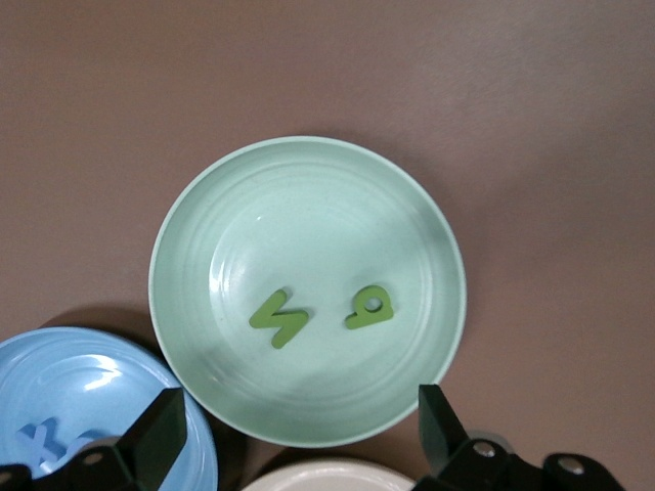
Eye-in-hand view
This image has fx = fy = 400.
Tell me the distance from the viewpoint to the blue plate seen at (x=93, y=377). Report lengths in millimeters. Number only. -> 290
At what distance from the camera does the spot at (x=503, y=59) appear? Report lengths in millimeters. Number only. -> 243
Distance, the spot at (x=92, y=77) to the spot at (x=311, y=19)? Report lengths in millimeters. Number only. -> 152
What distance is there between the blue plate seen at (x=93, y=377) and the spot at (x=401, y=136)? Report lengths in millimeters. Number only. -> 279
What's the spatial distance between the spot at (x=625, y=347) and the spot at (x=98, y=249)? Report lengths in millimeters. Number only. -> 368
I want to know how far the spot at (x=311, y=19) is from the camera. Report lengths in millimeters. Number only. -> 248
From this vantage point, how far off is the spot at (x=98, y=249)? Report lengths in millimeters. Number only. -> 280
